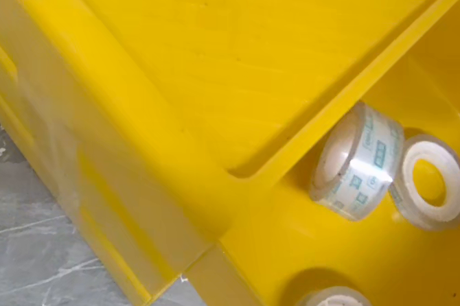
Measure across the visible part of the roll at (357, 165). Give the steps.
True size ≈ 4.5 cm
Opposite edges: (333, 210), (384, 115)
Apparent size = √((384 − 333)² + (210 − 115)²) = 108 px
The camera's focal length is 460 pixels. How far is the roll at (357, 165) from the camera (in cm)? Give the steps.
Depth = focal length × true size ÷ apparent size = 460 × 4.5 ÷ 108 = 19.2 cm
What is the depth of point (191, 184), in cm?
13.4
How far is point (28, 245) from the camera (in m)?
0.321
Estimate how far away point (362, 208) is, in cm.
20.1
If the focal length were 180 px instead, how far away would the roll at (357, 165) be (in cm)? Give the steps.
Depth = focal length × true size ÷ apparent size = 180 × 4.5 ÷ 108 = 7.5 cm
